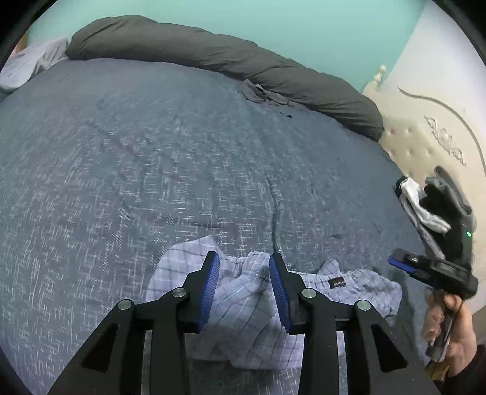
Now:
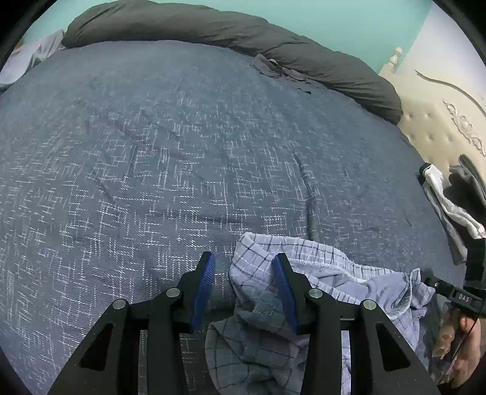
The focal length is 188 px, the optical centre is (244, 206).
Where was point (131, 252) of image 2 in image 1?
[144, 245]
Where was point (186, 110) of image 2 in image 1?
[181, 138]
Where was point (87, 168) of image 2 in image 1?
[107, 183]
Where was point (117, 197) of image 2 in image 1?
[132, 207]
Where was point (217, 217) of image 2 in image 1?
[204, 223]
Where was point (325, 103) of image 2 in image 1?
[305, 125]
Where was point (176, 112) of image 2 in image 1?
[173, 141]
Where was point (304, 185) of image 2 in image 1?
[273, 201]
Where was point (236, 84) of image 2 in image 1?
[224, 112]
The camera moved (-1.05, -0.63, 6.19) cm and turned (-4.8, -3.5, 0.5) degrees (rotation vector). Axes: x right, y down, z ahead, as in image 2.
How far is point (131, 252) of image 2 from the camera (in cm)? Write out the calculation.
Same point in image 1: (144, 245)
Lens distortion: too large to triangulate
Depth: about 11.1 cm
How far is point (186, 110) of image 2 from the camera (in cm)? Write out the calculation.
Same point in image 1: (181, 138)
Lens distortion: too large to triangulate
Depth: about 21.3 cm
